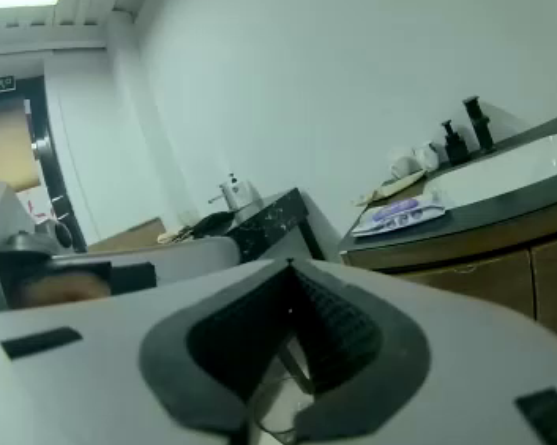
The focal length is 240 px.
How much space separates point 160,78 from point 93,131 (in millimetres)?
720

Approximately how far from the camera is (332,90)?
0.839 m

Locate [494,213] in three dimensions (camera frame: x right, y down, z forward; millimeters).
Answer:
(397, 13, 357)

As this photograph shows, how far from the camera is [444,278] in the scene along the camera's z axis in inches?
17.10

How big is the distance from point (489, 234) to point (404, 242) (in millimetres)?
165

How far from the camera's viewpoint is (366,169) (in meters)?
0.917

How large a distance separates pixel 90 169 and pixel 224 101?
1266 mm

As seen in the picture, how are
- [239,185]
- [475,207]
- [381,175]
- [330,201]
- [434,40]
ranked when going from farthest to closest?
[239,185] → [330,201] → [381,175] → [434,40] → [475,207]

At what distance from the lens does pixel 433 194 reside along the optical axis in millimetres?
488

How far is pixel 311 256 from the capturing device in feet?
4.088

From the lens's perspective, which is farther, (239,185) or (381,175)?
(239,185)

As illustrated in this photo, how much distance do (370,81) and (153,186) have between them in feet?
5.656

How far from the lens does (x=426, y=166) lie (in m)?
0.703

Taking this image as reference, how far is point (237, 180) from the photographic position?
1435mm

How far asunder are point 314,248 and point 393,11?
3.630 ft

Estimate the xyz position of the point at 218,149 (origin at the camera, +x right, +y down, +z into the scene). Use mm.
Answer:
(-384, -446, 1427)

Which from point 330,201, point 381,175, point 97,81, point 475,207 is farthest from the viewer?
point 97,81

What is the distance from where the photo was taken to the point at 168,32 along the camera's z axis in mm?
1283

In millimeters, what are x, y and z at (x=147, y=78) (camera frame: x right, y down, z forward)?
(-1166, -1158, 1645)

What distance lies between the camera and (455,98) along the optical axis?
597 millimetres

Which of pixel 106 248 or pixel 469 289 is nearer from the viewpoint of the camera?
pixel 469 289

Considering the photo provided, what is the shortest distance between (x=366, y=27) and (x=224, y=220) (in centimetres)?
101.2
